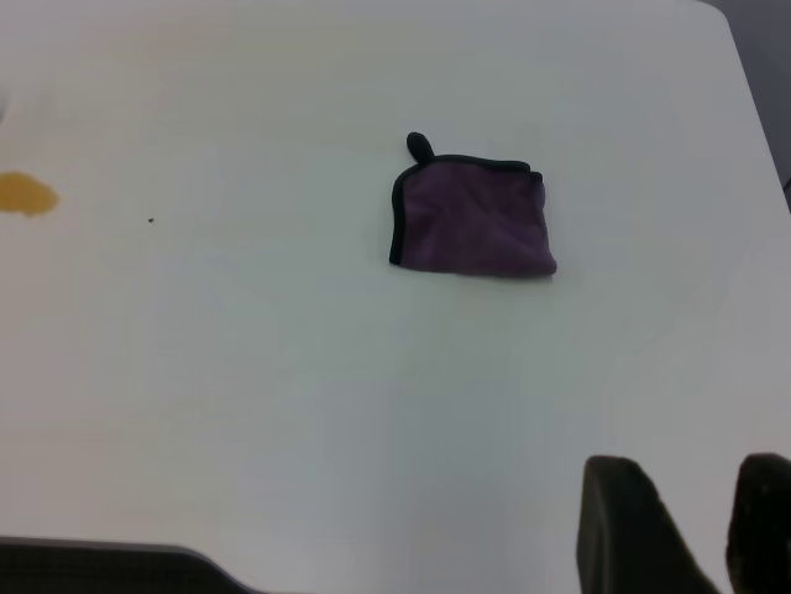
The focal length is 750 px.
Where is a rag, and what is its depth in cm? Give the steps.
Position in the image: (476, 223)
Edges: (392, 199), (543, 213)
Apparent size = √((543 - 392)² + (213 - 199)²) = 152 px
True size ≈ 12.0 cm
Depth = focal length × true size / apparent size = 750 × 12.0 / 152 = 59.2 cm
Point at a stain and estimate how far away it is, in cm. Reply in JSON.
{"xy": [25, 194], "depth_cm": 59.1}
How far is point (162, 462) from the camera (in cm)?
48.4
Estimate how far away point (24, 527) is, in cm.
45.9
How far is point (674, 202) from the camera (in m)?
0.632
